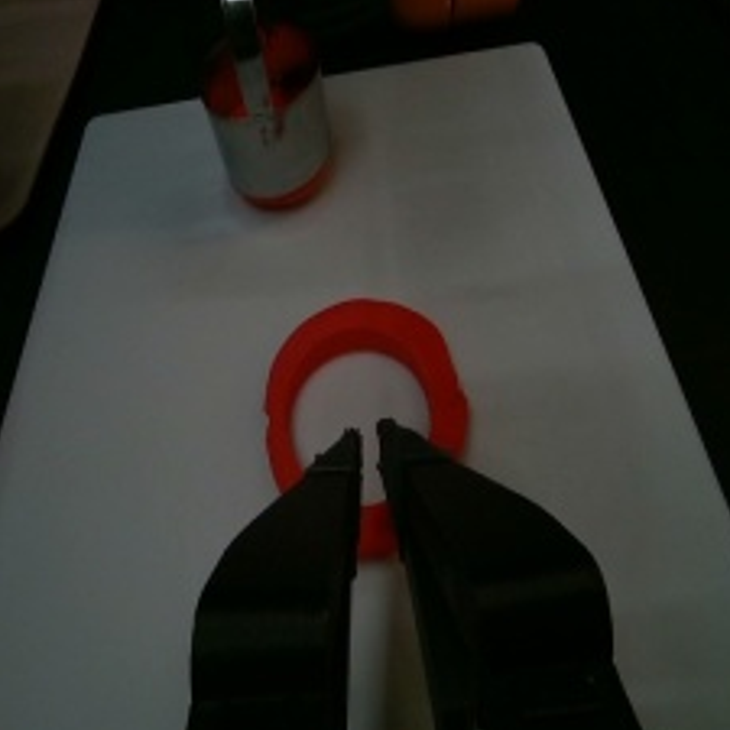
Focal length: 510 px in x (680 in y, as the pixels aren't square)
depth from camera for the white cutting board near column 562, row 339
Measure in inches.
8 inches
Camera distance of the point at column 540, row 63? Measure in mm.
272 millimeters
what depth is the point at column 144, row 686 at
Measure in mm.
152 millimeters
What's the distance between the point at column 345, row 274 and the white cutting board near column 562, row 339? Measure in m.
0.09 meters
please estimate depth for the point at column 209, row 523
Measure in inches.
7 inches
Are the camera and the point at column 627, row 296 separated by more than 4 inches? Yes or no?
Yes
